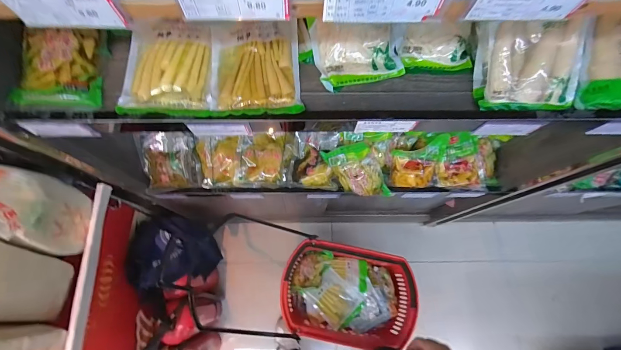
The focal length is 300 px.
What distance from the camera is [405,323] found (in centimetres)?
106.9

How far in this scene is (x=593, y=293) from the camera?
157.1cm

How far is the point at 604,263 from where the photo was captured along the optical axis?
1.594m

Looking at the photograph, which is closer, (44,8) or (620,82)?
(44,8)

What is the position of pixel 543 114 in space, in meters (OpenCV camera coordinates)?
(0.365, -0.096, 0.484)

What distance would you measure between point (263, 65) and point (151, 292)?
781 mm

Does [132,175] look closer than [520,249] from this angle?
Yes

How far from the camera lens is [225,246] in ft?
4.880

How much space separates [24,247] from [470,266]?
1869mm

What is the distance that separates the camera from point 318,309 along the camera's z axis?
44.31 inches

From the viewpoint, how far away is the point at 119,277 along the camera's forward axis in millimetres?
834

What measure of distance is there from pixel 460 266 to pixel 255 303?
3.793ft

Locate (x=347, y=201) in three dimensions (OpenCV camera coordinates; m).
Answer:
(0.159, 0.113, 1.317)

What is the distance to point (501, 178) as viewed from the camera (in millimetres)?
927

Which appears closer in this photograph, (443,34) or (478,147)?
(443,34)

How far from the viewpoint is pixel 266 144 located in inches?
35.96

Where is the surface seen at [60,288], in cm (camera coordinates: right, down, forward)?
(-52.8, 23.8, 62.7)

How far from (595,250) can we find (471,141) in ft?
4.259

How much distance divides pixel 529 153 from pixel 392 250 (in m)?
1.253

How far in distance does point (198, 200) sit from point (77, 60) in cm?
66.2

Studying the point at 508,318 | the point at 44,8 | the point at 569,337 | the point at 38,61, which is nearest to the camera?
the point at 44,8

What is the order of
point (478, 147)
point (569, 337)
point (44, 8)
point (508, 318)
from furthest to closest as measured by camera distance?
point (508, 318) > point (569, 337) > point (478, 147) > point (44, 8)

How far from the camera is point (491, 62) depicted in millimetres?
466
